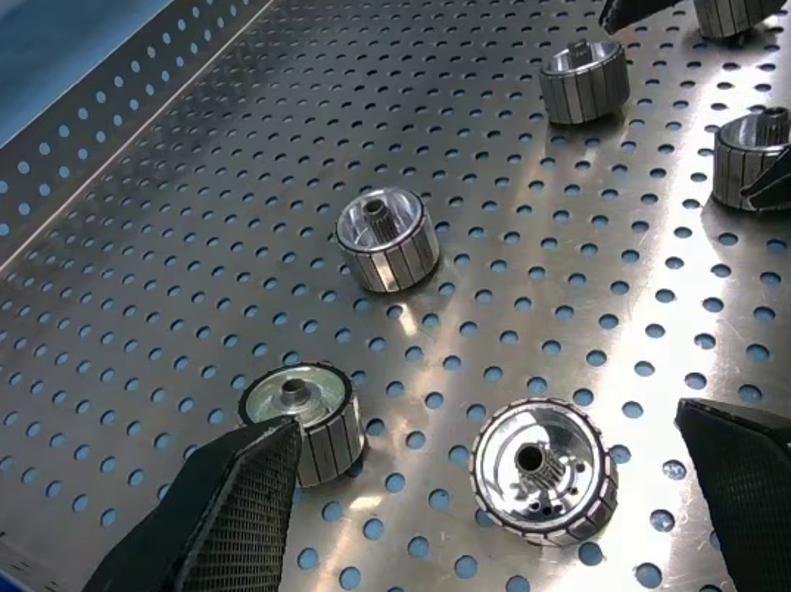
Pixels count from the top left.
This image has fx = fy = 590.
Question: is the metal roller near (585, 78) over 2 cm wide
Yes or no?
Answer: Yes.

